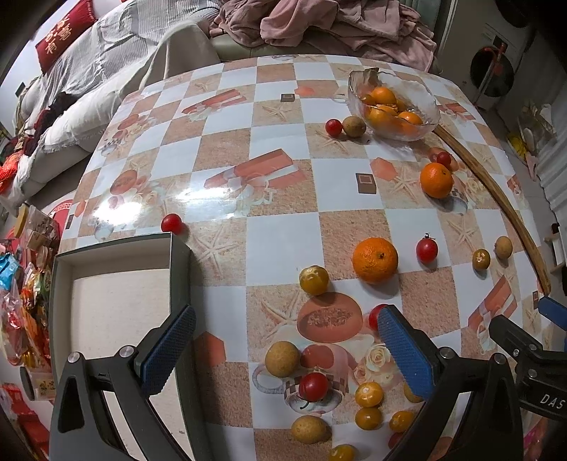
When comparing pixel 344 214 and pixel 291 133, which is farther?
pixel 291 133

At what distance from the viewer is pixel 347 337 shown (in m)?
0.16

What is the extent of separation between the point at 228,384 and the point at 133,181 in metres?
0.26

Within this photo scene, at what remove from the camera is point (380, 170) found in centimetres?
21.1

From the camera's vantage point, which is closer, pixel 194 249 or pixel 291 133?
pixel 194 249

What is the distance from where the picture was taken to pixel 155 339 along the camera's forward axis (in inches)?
2.85

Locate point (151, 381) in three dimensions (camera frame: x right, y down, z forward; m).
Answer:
(-0.050, 0.052, 0.058)

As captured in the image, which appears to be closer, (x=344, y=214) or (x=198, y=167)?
(x=344, y=214)

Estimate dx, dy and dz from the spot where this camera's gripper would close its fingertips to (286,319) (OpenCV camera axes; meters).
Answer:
(0.001, 0.026, 0.035)

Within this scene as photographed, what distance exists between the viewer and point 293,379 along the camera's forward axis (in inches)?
5.81

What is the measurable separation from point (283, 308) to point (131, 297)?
0.15m

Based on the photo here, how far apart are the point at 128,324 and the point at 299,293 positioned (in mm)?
171

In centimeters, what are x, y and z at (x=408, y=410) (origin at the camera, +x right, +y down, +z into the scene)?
(10.8, 14.8, 12.7)

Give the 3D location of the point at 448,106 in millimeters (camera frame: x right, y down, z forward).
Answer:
(304, -253, 261)

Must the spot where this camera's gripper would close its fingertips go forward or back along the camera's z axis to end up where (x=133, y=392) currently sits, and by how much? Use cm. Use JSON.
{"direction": "back", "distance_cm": 8.7}

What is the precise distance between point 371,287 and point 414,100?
0.27m

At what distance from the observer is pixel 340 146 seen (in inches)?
8.82

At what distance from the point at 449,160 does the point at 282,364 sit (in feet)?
0.93

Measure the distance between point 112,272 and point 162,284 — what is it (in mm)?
76

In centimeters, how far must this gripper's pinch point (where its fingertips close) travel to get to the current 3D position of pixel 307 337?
5.2

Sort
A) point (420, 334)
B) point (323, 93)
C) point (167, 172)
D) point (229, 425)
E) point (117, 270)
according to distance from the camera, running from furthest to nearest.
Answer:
point (323, 93)
point (167, 172)
point (117, 270)
point (229, 425)
point (420, 334)

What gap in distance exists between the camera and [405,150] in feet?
0.72

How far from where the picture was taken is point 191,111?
0.27m

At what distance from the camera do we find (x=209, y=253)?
18.8 cm

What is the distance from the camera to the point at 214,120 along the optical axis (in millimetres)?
254

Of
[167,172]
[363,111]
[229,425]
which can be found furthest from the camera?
[167,172]

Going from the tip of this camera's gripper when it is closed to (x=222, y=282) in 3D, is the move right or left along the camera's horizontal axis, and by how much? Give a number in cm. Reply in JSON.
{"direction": "left", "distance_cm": 5.3}
